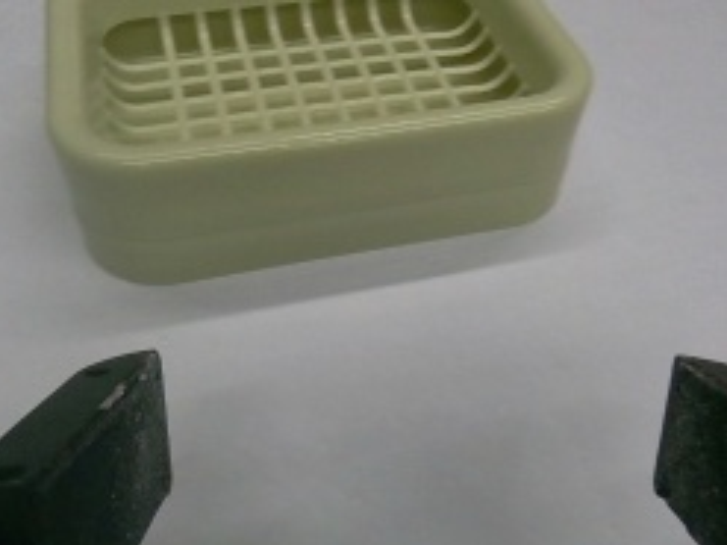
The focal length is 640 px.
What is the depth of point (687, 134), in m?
0.185
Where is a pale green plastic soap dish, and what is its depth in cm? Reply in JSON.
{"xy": [233, 89], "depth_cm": 16.8}
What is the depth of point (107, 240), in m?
0.137
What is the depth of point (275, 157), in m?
0.128
